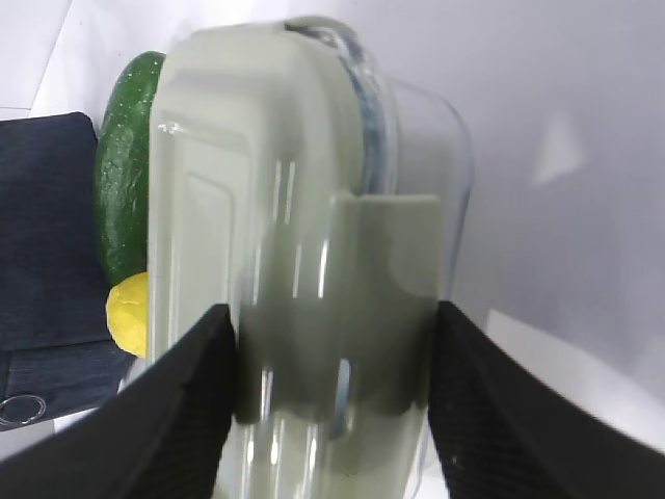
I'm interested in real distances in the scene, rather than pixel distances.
How far is the point at column 235, row 222 located from the point at column 570, row 20?
Answer:
Around 0.08 meters
Find the depth of the point at column 551, row 426.
Answer:
Around 0.07 meters
What is the distance between the point at column 565, row 152 and the point at column 333, row 187, measured point to point?
Answer:
Around 0.06 meters
Looking at this photo, what's the depth of the point at column 570, row 20?
Answer:
Around 0.11 meters
